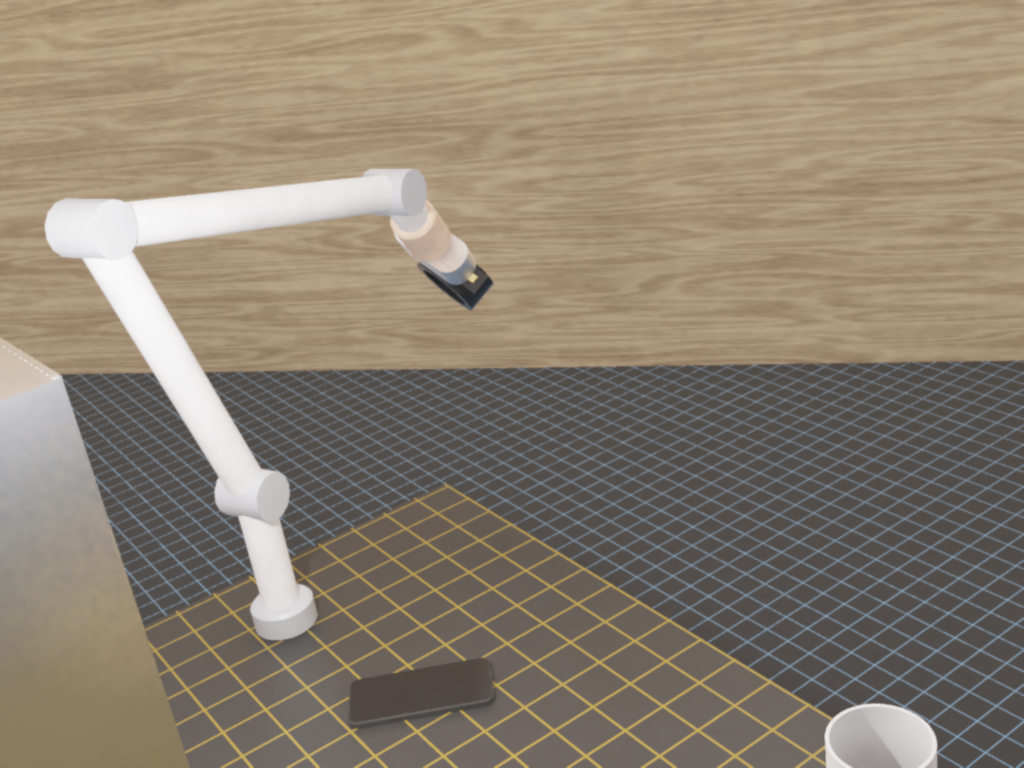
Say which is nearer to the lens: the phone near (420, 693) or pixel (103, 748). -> That would be pixel (103, 748).
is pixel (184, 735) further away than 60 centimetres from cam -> yes
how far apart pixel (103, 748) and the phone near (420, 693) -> Roughly 33 centimetres in a straight line.
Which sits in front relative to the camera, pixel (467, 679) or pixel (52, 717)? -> Pixel (52, 717) is nearer the lens.
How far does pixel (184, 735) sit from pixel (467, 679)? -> They're about 30 centimetres apart.
